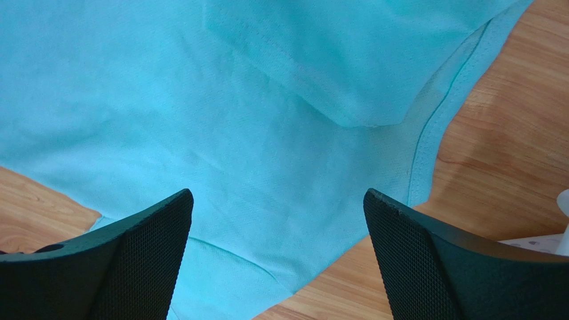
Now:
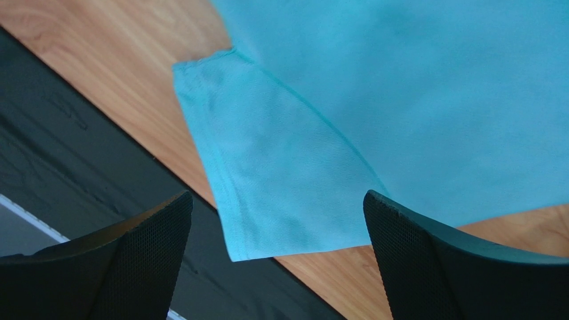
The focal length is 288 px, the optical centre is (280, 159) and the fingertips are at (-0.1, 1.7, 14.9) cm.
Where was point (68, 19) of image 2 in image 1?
[25, 233]
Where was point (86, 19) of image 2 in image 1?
[33, 229]
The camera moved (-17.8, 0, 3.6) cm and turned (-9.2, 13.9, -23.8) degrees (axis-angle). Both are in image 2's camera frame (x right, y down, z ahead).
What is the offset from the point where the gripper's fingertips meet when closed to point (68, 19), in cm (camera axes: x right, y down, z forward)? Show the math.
In image 1: (25, 233)
Lens distortion: small
Without the rotation = (25, 233) rotated by (9.2, -13.9, 23.8) degrees = (-139, 41)
Disparity in x = -139 - 68 = -207 px
Pixels from centre = -139 - 280 = -419 px
Depth = (focal length × move right - pixels from centre × move ahead) / disparity = (288 × (-17.8) - (-419) × 3.6) / (-207) = (-5126.4 - (-1508.4)) / (-207) = -3618 / (-207) = 17.5 cm
Right of the camera ≈ -13.1 cm
Down from the camera ≈ -8.6 cm
From the fingertips = (right, down, depth) - fingertips = (-13.1, -8.6, 17.5) - (-0.1, 1.7, 14.9) = (-13.0, -10.3, 2.6) cm
Between the fingers? no
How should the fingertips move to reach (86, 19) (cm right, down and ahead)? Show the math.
In image 1: (33, 229)
Lens distortion: small
Without the rotation = (33, 229) rotated by (9.2, -13.9, 23.8) degrees = (-124, 42)
Disparity in x = -124 - 86 = -210 px
Pixels from centre = -124 - 280 = -404 px
Depth = (focal length × move right - pixels from centre × move ahead) / disparity = (288 × (-17.8) - (-404) × 3.6) / (-210) = (-5126.4 - (-1454.4)) / (-210) = -3672 / (-210) = 17.5 cm
Right of the camera ≈ -12.0 cm
Down from the camera ≈ -8.6 cm
From the fingertips = (right, down, depth) - fingertips = (-12.0, -8.6, 17.5) - (-0.1, 1.7, 14.9) = (-11.9, -10.3, 2.6) cm
Between the fingers? no
